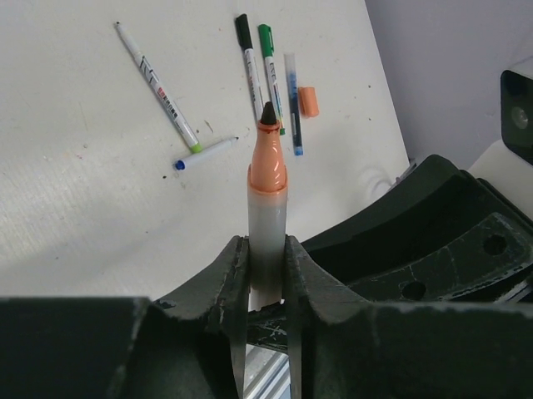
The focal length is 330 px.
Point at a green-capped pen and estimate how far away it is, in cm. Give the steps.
Pixel: (265, 32)
Edges: (264, 24), (280, 134)
Span in the image = sqrt((280 - 264)^2 + (134 - 24)^2) = 111 px
Physical span ≈ 13.9 cm
Distance = focal length * physical span / span in the image = 330 * 13.9 / 111 = 41.3 cm
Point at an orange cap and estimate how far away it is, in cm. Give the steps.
Pixel: (308, 95)
Edges: (306, 87), (311, 116)
Span in the image = sqrt((311 - 306)^2 + (116 - 87)^2) = 29 px
Physical span ≈ 4.1 cm
Distance = focal length * physical span / span in the image = 330 * 4.1 / 29 = 46.7 cm
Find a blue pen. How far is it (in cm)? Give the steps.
Pixel: (289, 57)
Edges: (289, 53), (298, 154)
Span in the image = sqrt((298 - 289)^2 + (154 - 53)^2) = 101 px
Physical span ≈ 14.3 cm
Distance = focal length * physical span / span in the image = 330 * 14.3 / 101 = 46.7 cm
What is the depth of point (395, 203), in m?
0.160
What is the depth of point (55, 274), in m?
0.236
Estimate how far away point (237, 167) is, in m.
0.369
